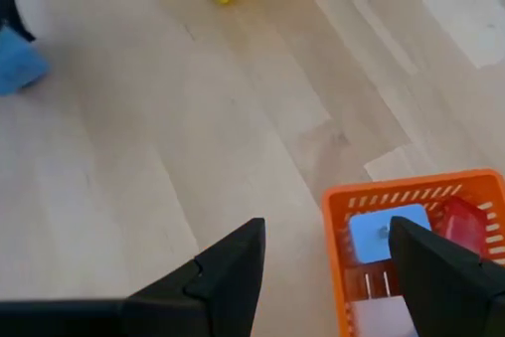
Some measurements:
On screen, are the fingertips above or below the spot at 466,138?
below

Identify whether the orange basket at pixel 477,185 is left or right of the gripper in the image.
right

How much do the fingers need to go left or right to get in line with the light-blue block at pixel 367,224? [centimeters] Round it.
3 to the right

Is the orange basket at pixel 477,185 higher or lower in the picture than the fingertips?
higher

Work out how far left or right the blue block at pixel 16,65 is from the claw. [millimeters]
241 to the left

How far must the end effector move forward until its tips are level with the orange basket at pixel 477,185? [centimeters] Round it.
9

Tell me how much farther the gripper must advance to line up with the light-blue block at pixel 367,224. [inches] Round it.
3

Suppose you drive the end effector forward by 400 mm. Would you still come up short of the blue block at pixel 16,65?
no

